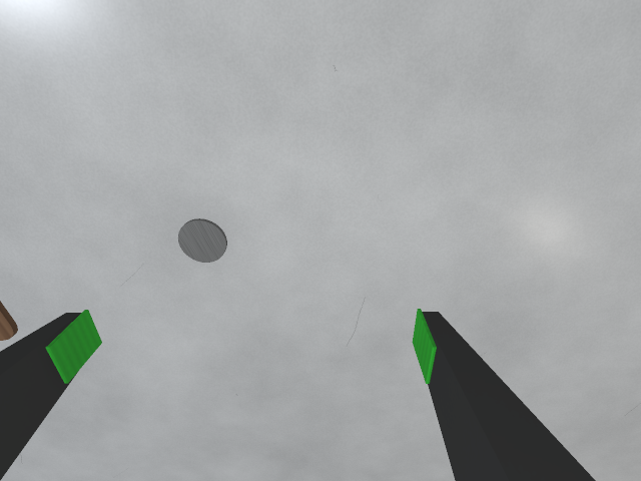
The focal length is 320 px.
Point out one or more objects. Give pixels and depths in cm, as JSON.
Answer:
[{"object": "coin", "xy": [202, 241], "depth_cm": 12.8}]

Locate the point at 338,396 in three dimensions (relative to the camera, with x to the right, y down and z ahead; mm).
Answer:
(9, 84, 173)

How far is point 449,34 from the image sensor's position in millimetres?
97

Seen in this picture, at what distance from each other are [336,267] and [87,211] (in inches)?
3.95

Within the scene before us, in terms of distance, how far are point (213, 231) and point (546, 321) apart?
152 millimetres

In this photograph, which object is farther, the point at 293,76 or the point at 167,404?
the point at 167,404

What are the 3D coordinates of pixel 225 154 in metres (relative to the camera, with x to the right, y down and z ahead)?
(-0.034, -0.030, 0.114)

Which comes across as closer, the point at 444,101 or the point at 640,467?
the point at 444,101

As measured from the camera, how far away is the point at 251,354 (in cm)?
15.9

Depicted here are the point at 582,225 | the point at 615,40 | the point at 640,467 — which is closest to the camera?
the point at 615,40

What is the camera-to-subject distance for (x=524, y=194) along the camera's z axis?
0.392 ft

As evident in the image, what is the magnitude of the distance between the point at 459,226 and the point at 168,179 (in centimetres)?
11.2

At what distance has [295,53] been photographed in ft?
0.327

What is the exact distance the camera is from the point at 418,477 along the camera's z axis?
0.685 ft

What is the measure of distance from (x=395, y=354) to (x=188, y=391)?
111 millimetres

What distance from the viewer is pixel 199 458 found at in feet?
0.663

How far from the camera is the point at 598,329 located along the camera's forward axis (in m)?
0.149

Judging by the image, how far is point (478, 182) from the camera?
11.8cm
